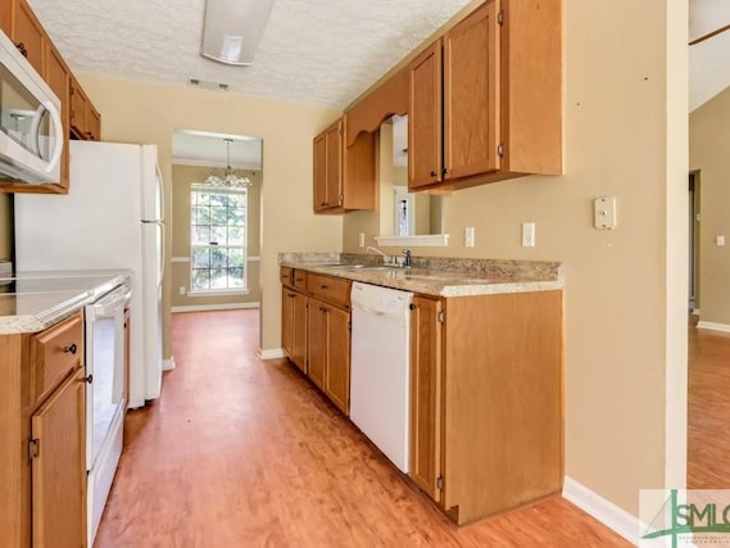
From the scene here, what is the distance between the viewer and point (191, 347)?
176 inches

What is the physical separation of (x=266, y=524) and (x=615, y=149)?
1911 millimetres

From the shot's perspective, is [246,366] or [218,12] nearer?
[218,12]

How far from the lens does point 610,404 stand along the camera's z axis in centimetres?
159

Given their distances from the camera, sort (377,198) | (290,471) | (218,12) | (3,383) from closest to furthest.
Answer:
1. (3,383)
2. (290,471)
3. (218,12)
4. (377,198)

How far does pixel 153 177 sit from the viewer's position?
2682 millimetres

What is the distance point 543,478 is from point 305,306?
6.30 ft

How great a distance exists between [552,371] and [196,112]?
11.4 feet

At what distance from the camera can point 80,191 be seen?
2537 mm

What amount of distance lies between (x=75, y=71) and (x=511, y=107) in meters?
3.40

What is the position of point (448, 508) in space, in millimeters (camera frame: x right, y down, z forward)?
(311, 874, 1563)

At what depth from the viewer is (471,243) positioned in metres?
2.29

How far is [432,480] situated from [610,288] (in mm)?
988

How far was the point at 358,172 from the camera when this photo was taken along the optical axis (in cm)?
344

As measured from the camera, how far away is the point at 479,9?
1761 mm

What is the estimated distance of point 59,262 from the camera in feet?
8.18

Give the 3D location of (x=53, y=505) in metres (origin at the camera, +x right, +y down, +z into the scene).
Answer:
(-0.77, 0.57, 1.05)

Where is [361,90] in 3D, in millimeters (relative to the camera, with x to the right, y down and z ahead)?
(-33, -1593, 3653)

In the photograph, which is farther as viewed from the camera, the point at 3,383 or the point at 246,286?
the point at 246,286

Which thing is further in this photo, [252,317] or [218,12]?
[252,317]

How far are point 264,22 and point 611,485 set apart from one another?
288cm

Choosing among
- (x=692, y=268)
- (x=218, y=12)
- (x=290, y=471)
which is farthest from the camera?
(x=692, y=268)

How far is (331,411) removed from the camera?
2709 mm
